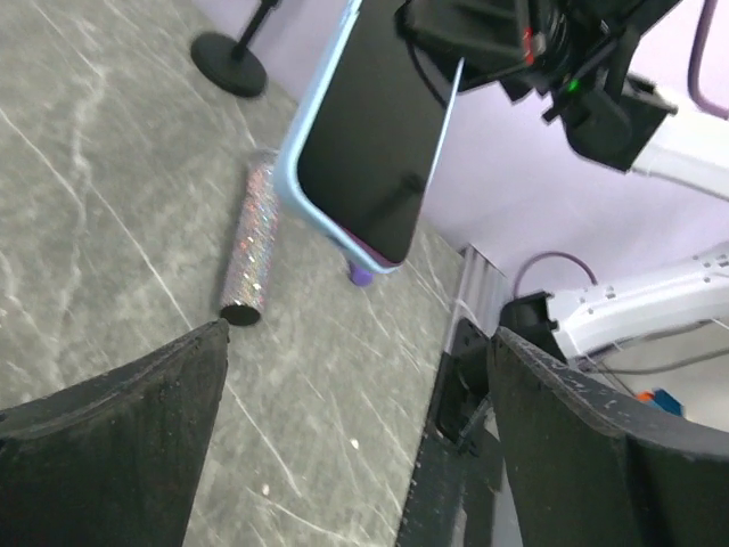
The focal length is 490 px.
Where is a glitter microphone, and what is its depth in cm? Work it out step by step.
Location: (248, 268)
Opposite edges: (236, 235), (273, 241)
Apparent size = sqrt((273 - 236)^2 + (241 - 235)^2) = 37 px
Real size ≈ 3.6 cm
Depth = focal length * real size / apparent size = 490 * 3.6 / 37 = 47.7 cm
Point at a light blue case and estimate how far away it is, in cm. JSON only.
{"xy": [292, 196], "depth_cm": 18.0}
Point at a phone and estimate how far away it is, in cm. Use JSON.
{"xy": [362, 141], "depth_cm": 20.8}
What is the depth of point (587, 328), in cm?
51.2
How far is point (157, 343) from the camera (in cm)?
40.0
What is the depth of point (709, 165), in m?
0.373
